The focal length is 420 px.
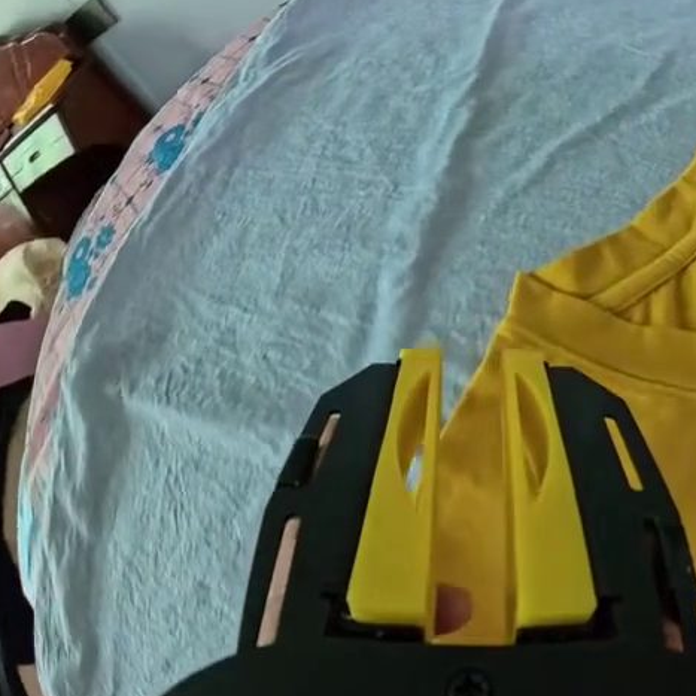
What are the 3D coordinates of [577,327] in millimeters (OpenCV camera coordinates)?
(134, -13, 223)

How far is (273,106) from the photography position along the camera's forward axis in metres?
0.441

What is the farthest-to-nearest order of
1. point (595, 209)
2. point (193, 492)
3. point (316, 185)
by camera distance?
point (316, 185) → point (193, 492) → point (595, 209)

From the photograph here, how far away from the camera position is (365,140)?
365 mm

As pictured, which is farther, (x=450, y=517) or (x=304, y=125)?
(x=304, y=125)

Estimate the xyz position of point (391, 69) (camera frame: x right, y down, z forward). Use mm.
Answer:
(29, -295, 395)

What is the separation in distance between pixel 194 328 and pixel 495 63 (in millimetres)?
373

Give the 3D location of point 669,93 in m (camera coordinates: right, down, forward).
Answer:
(0.261, -0.231, 0.252)

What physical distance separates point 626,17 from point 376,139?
312 mm

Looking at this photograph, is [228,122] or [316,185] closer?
[316,185]

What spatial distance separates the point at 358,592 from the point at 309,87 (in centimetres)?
50.2

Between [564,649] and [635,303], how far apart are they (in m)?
0.236

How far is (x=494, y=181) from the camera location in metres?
0.292

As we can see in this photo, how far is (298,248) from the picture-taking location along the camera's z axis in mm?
351

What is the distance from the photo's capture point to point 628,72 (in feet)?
0.905

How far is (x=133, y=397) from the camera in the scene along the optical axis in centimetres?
37.6

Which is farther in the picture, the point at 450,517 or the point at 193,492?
the point at 193,492

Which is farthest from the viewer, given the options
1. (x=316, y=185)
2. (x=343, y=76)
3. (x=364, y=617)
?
(x=343, y=76)

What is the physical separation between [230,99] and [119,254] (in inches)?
8.80

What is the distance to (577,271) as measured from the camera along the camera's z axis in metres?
0.233

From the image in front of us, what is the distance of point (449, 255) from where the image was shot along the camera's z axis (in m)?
0.286

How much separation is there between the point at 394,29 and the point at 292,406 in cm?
44.4

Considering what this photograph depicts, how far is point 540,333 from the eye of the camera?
23.0cm
